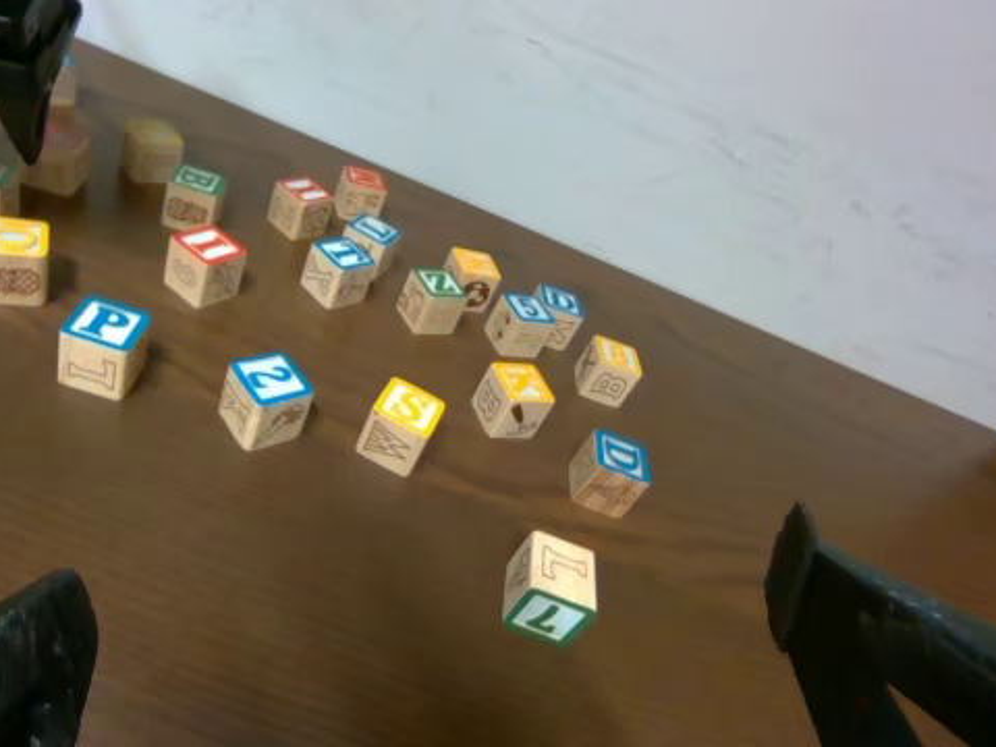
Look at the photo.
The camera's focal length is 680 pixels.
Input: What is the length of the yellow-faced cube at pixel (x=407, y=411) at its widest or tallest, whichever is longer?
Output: It's about 4.1 cm long.
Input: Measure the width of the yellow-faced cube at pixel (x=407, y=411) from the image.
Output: 2.8 cm wide.
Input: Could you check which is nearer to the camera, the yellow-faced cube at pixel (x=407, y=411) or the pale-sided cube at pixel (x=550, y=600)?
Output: Pretty sure it's the pale-sided cube.
